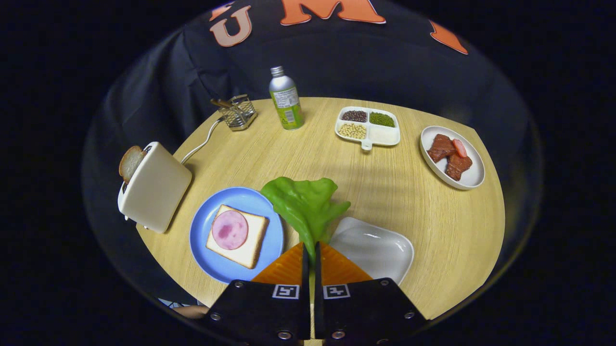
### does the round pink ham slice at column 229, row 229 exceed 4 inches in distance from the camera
yes

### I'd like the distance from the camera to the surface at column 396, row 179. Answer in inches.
10.8

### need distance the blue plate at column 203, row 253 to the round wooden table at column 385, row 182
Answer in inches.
15.2

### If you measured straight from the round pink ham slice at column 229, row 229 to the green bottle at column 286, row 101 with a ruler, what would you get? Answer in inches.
13.0

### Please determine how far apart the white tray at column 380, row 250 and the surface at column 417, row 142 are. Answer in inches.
11.7

